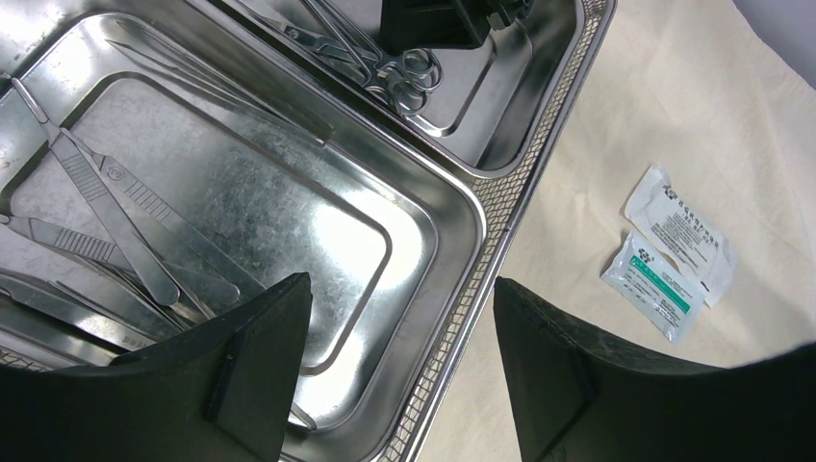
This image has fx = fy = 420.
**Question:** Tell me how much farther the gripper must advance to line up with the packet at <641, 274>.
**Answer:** ~10.2 cm

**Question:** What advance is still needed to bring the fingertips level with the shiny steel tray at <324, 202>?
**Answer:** ~8.5 cm

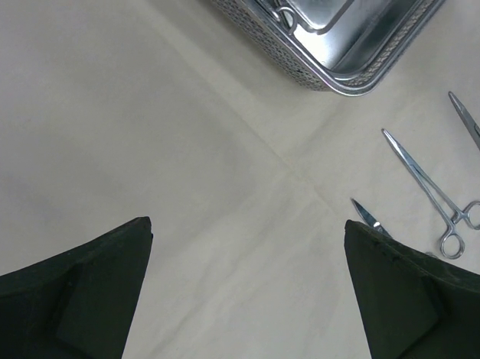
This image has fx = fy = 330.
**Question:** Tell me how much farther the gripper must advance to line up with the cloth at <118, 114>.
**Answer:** ~11.9 cm

